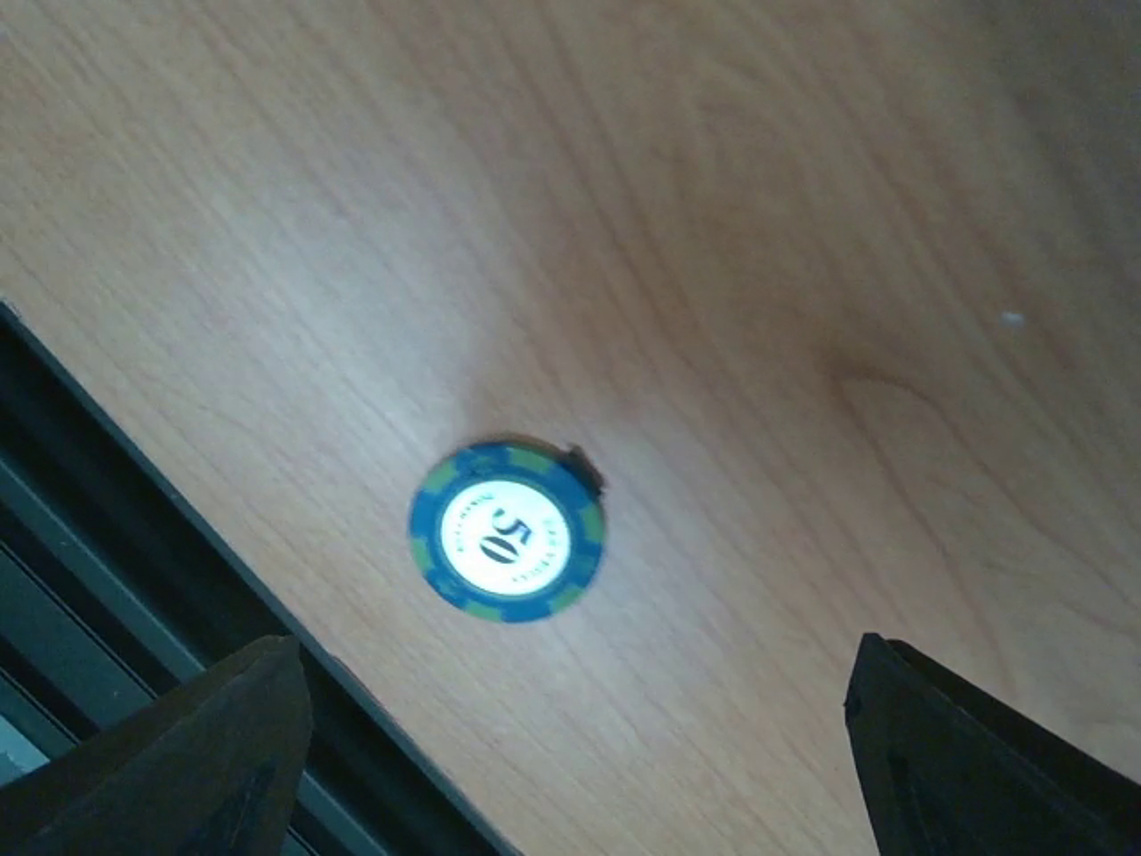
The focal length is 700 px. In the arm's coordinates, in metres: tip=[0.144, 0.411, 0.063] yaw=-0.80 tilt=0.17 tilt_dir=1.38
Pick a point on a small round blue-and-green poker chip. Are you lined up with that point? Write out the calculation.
Small round blue-and-green poker chip: pixel (508, 525)
Where the gripper would land: (604, 527)
Gap right in the picture ≈ -0.019 m
Gap up in the picture ≈ 0.000 m
Picture right, in the arm's axes = (cos(yaw), sin(yaw)) = (cos(-0.80), sin(-0.80)) = (0.697, -0.717)
Picture up, in the arm's axes = (-sin(yaw), cos(yaw)) = (0.717, 0.697)
Move = gap right × picture right + gap up × picture up = -0.019 × (0.697, -0.717) + 0.000 × (0.717, 0.697) = (-0.013, 0.014) m
Target = tip + move = (0.144, 0.411) + (-0.013, 0.014) = (0.131, 0.425) m
Length of the move = √((-0.013)² + 0.014²) = 0.019 m
Lined up (within 0.02 m)? 0.019 < 0.02, so yes
